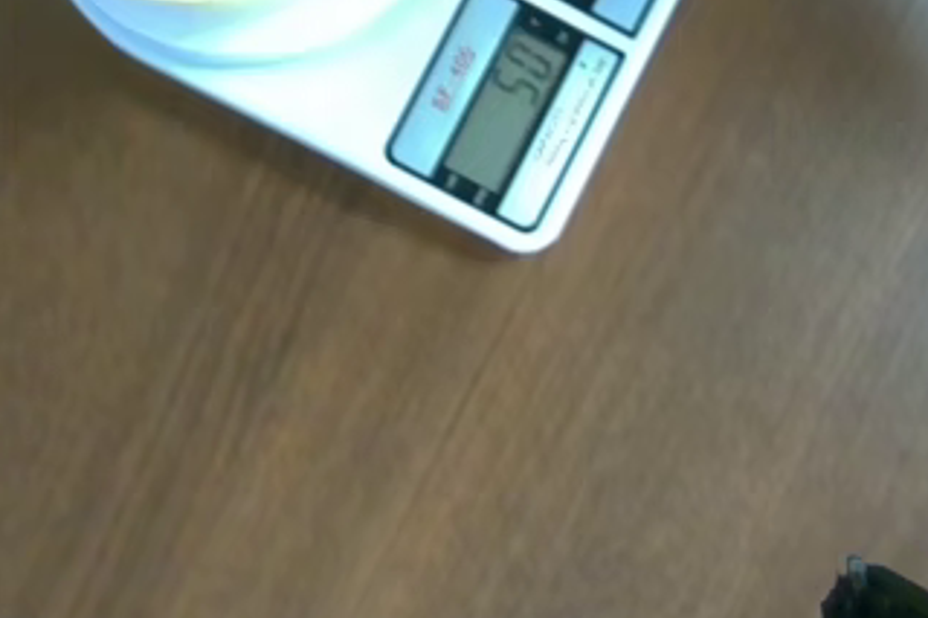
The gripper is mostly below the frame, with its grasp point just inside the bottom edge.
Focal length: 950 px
### Is the display near column 529, row 65 still farther away than 6 inches along the line the tool tip is pointing?
A) Yes
B) No
A

### does the scale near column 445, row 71 fall within 21 inches of gripper tips
A) No
B) Yes
B

### Does the display near column 529, row 65 appear on the left or right relative to the tool tip?
A) right
B) left
A

